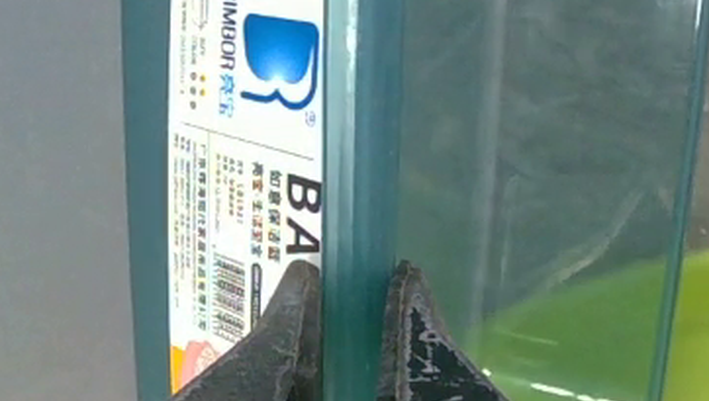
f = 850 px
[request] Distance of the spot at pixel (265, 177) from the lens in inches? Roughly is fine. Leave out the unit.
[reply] 6
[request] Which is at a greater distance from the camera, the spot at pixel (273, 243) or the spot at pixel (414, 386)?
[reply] spot at pixel (273, 243)
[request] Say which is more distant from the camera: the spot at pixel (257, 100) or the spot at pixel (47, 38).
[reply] spot at pixel (47, 38)
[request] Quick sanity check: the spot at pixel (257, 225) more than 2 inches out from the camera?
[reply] yes
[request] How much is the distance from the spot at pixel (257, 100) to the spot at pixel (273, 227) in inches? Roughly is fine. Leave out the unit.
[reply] 1
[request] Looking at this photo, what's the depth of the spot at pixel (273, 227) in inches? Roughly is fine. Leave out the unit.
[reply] 6
